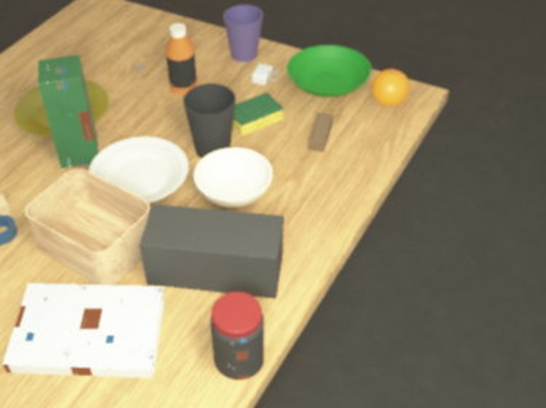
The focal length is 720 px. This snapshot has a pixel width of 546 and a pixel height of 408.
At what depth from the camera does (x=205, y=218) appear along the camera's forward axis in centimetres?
105.4

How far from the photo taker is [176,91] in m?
1.42

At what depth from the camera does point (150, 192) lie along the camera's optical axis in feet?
4.00

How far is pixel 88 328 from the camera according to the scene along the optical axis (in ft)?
3.28

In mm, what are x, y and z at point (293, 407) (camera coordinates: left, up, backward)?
(-48, -499, -1779)

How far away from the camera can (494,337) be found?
1.94 m

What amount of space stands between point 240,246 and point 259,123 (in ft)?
1.25

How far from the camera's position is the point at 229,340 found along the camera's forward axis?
35.50 inches

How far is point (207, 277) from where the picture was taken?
1049 millimetres

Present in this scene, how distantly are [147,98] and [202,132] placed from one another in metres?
0.24

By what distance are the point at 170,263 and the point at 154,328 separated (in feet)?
0.32

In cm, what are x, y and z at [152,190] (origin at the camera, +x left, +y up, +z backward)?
(20.7, 2.3, -122.2)

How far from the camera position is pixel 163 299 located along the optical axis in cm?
106.2

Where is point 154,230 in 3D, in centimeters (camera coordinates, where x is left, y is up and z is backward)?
(17.4, -3.8, -103.6)

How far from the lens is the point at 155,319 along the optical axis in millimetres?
1012
